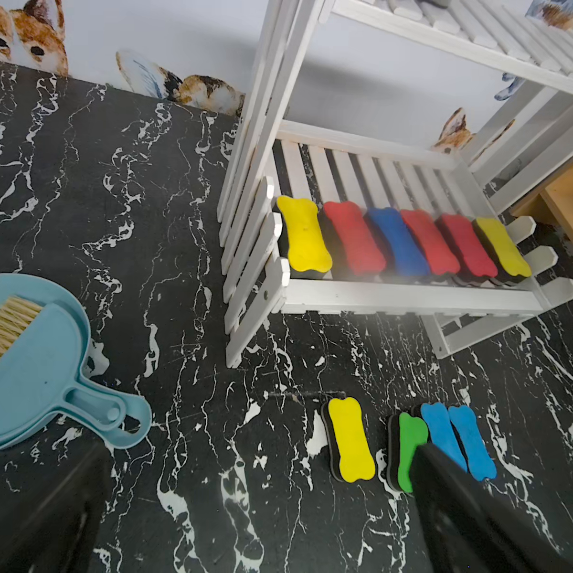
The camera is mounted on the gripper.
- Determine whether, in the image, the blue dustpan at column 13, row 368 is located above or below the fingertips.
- Above
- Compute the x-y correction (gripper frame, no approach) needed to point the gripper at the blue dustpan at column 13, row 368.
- Left 8.3 inches, down 3.8 inches
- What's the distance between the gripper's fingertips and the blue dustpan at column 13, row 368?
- Roughly 10.8 inches
